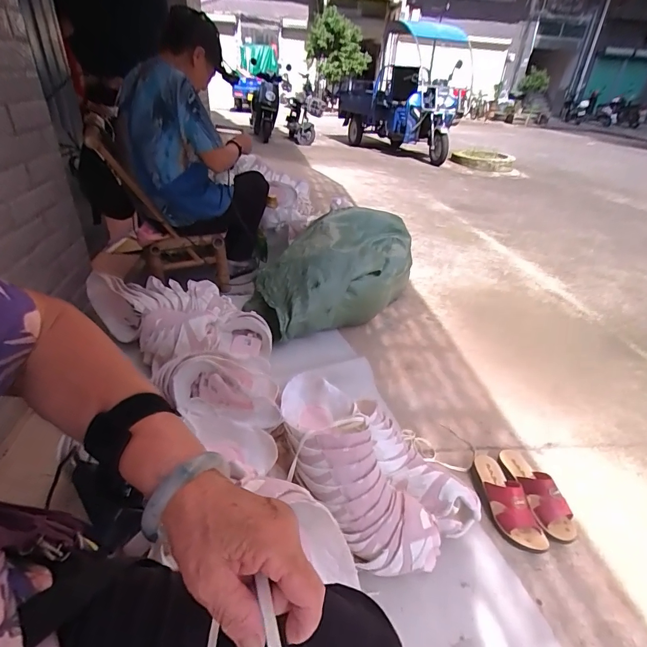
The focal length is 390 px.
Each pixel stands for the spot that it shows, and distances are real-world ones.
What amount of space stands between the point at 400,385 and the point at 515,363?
1.906 feet

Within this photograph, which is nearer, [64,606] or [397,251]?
[64,606]

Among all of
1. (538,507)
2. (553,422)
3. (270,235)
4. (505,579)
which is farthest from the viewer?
(270,235)

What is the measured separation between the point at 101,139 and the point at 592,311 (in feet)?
6.906

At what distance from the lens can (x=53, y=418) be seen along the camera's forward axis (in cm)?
30.4

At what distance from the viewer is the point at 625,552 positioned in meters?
0.849

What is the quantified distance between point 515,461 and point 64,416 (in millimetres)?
1012

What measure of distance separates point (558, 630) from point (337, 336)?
3.092ft

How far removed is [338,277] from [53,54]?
123.0 centimetres

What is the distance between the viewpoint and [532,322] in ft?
5.922

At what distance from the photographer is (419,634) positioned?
0.683 m

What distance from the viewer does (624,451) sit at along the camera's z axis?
1093 millimetres

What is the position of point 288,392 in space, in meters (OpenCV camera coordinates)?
(-0.075, 0.149, 0.856)

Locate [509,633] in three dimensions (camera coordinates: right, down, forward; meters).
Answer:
(0.322, 0.538, 0.683)

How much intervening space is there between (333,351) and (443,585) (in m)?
0.724

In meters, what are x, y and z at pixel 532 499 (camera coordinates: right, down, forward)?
(0.470, 0.396, 0.888)

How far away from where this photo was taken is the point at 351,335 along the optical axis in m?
1.479

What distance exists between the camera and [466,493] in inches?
30.34

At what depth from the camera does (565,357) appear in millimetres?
1558

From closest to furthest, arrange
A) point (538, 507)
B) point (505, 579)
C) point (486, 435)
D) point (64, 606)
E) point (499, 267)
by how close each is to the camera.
point (64, 606), point (505, 579), point (538, 507), point (486, 435), point (499, 267)

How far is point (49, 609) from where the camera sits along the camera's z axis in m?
0.279

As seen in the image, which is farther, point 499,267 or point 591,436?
point 499,267

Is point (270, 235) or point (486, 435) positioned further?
point (270, 235)
